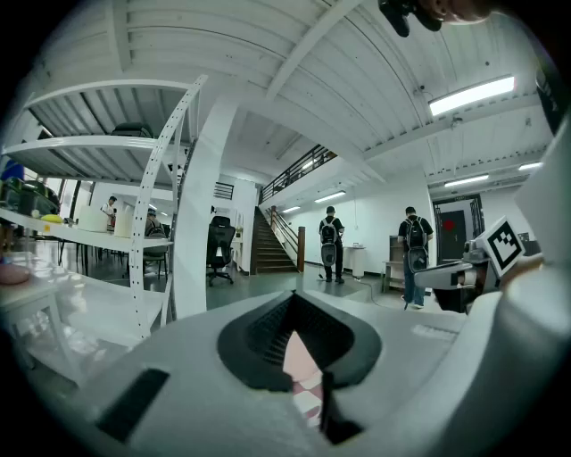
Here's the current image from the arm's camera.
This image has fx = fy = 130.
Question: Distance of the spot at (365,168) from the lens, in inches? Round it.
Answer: 97 in

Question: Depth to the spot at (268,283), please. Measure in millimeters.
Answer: 2412 mm

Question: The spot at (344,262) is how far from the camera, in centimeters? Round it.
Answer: 378 cm

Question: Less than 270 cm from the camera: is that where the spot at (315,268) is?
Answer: no

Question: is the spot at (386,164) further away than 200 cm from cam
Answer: yes

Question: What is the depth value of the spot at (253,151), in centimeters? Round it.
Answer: 658 cm

